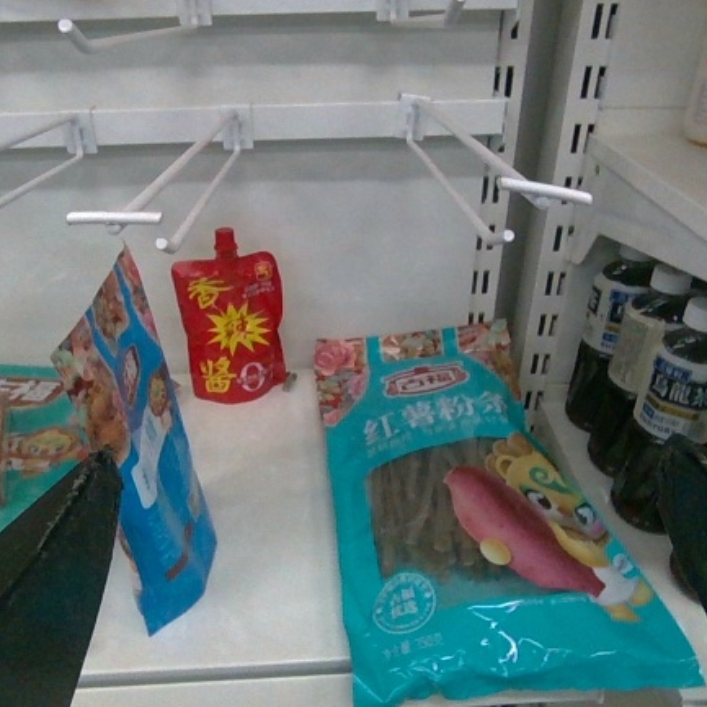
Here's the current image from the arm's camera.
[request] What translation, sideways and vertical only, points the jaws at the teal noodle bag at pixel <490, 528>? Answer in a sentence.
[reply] To center the teal noodle bag at pixel <490, 528> on the tool axis, the gripper moves 10.6 centimetres to the right and 27.2 centimetres down.
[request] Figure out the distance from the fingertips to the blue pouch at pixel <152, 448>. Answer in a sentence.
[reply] The distance from the fingertips to the blue pouch at pixel <152, 448> is 33.7 centimetres.
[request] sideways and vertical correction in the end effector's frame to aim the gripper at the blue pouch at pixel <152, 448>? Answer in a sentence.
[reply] The in-plane displacement from the gripper axis to the blue pouch at pixel <152, 448> amounts to 11.5 centimetres to the left and 20.5 centimetres down.
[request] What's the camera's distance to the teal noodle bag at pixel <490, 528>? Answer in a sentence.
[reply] From the viewpoint of this photo, the teal noodle bag at pixel <490, 528> is 44.3 centimetres away.
